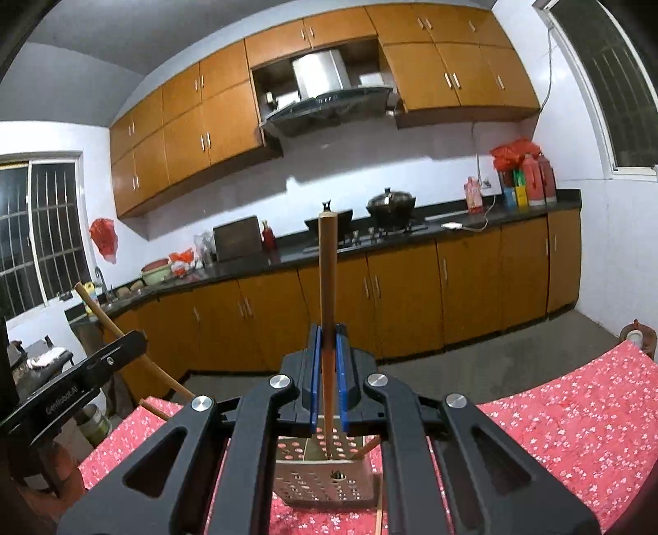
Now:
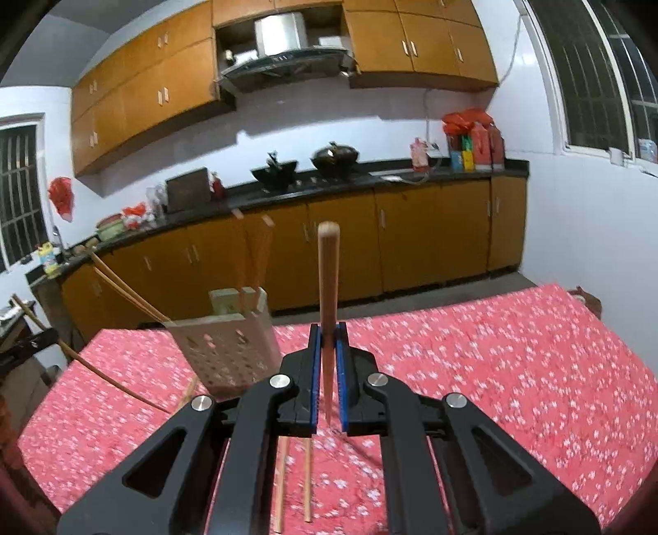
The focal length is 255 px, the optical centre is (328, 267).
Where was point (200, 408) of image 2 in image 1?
on the gripper
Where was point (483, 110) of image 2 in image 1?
[530, 140]
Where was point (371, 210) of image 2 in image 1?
[433, 261]
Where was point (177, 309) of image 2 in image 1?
[227, 360]
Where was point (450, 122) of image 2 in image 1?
[500, 156]
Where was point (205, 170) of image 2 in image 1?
[254, 218]
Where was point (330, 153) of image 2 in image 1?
[386, 201]
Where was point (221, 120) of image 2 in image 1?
[267, 166]
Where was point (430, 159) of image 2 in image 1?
[484, 198]
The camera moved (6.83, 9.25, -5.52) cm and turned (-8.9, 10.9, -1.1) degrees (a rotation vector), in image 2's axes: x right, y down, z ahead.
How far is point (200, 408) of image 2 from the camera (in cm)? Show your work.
Same point in image 1: it moves with the camera, so can't triangulate
Depth by eye ≈ 6.2 cm
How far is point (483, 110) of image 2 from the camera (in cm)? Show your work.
Same point in image 1: (530, 140)
Lens distortion: too large to triangulate
Depth by eye ≈ 153.1 cm
